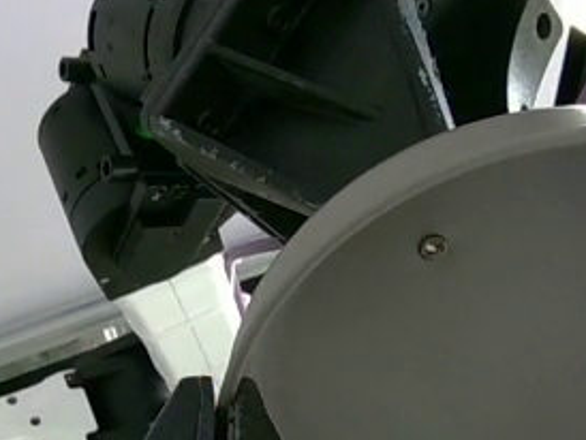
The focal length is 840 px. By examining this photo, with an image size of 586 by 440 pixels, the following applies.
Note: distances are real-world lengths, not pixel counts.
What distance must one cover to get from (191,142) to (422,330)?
68 mm

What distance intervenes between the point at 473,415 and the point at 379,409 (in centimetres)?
1.9

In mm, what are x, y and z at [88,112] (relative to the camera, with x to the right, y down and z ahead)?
(-83, -44, 338)

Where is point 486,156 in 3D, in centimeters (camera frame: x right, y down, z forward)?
(2.7, -0.9, 12.3)

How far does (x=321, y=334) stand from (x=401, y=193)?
4.1 cm

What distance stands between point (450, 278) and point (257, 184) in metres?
0.049

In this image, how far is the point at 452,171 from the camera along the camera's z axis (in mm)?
124

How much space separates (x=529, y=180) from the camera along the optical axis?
146 millimetres

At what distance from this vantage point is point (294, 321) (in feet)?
0.500

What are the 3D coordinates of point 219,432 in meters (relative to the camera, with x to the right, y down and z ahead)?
(-0.011, 0.031, 0.119)

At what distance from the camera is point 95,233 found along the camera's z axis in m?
0.322

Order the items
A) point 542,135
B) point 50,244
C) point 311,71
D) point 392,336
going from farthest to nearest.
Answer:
point 50,244
point 311,71
point 392,336
point 542,135

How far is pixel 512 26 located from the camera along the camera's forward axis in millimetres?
246

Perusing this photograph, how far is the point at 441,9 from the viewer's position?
245 millimetres

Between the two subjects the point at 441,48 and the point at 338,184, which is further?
the point at 441,48

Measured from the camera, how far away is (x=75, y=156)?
336 millimetres

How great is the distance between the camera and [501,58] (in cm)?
24.2

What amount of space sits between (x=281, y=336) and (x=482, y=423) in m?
0.047

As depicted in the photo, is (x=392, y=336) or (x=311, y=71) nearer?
(x=392, y=336)

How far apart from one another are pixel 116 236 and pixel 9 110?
420 mm

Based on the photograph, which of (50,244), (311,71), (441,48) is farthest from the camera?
(50,244)

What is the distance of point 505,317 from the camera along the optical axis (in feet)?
0.523
